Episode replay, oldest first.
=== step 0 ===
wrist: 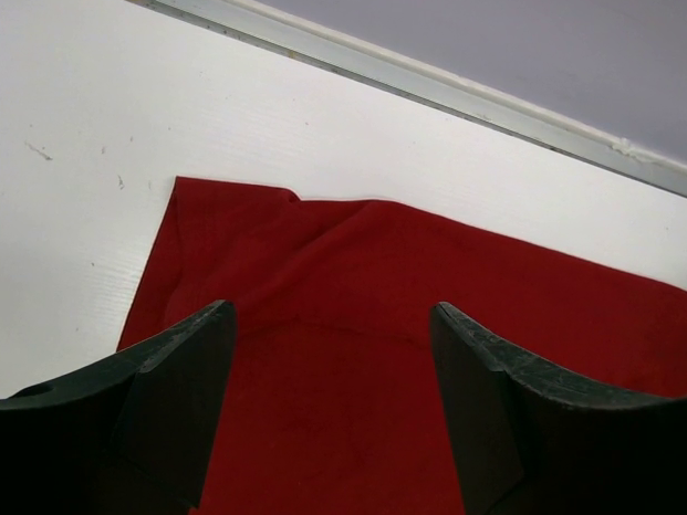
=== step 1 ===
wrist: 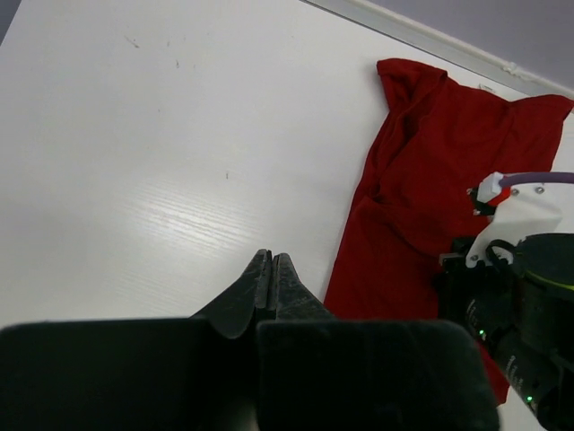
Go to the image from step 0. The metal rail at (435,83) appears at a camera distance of 37.8 cm.
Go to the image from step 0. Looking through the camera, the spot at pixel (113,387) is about 7.7 cm away.
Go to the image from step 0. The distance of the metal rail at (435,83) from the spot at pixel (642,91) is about 16.5 cm.
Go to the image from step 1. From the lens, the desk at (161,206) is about 39.2 cm away.
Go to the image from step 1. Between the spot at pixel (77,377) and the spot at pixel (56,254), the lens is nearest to the spot at pixel (77,377).
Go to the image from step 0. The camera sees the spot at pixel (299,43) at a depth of 36.2 cm.
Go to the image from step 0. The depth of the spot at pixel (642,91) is 34.3 cm.
